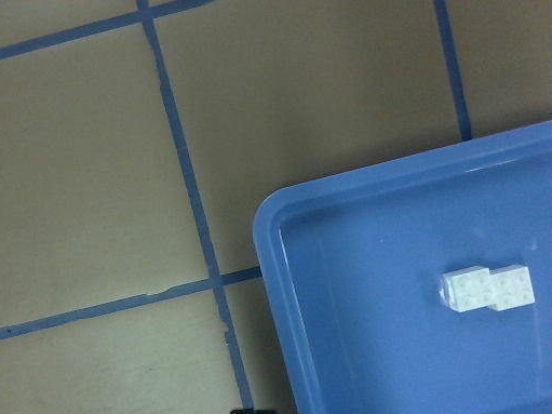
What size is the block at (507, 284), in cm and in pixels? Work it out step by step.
Actual size ≈ 3.4 cm
Opposite edges: (504, 268), (513, 307)
Size in the image = √((513 - 504)² + (307 - 268)²) = 40 px
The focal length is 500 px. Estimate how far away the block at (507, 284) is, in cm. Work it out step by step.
Distance = focal length · actual size / size in the image = 500 · 3.4 / 40 = 42.5 cm
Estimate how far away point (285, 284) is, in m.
0.43
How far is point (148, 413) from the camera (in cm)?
46.2
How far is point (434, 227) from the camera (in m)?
0.44
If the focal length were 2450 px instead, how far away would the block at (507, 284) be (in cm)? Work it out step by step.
Distance = focal length · actual size / size in the image = 2450 · 3.4 / 40 = 208.2 cm
